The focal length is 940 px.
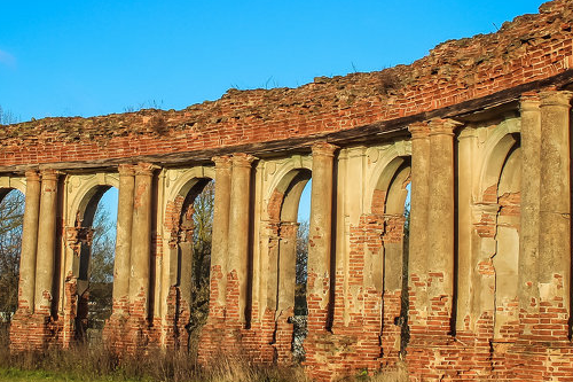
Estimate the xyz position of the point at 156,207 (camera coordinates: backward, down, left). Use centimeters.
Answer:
(-2421, 41, 336)

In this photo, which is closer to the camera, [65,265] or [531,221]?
[531,221]

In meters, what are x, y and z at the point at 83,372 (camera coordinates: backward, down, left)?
(-20.25, 3.87, 4.37)

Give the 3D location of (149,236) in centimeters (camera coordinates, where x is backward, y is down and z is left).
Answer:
(-2388, 116, 348)

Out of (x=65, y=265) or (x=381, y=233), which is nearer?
(x=381, y=233)

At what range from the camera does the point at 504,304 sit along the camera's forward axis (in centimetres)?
1701

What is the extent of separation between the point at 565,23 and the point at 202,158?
424 inches

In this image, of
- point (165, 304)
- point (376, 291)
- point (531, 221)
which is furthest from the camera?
point (165, 304)

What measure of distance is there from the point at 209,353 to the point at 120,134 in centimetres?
646

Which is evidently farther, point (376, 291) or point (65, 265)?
point (65, 265)

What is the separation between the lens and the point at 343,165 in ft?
67.3

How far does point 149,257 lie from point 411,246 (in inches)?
326

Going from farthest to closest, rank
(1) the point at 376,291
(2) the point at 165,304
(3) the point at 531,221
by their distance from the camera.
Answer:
(2) the point at 165,304 > (1) the point at 376,291 > (3) the point at 531,221

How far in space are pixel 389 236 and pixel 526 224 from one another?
507cm

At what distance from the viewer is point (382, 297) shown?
64.8 feet

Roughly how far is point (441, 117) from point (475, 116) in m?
0.59

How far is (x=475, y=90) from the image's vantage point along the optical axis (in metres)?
16.5

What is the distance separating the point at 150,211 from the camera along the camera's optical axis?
23.9 metres

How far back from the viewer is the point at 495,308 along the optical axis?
17243 millimetres

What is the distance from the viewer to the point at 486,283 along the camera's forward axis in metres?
17.5

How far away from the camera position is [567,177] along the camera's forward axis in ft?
47.8

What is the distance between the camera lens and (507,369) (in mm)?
15755

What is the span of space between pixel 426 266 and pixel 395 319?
3022 millimetres
